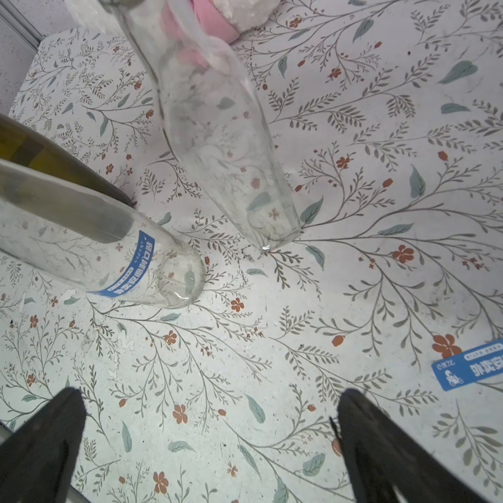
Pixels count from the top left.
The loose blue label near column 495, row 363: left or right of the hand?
Right, that's it.
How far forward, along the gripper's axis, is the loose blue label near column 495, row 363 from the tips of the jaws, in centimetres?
9.4 centimetres from the fingertips.
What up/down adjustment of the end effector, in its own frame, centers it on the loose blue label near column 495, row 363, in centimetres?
Shift 8.3 centimetres down.
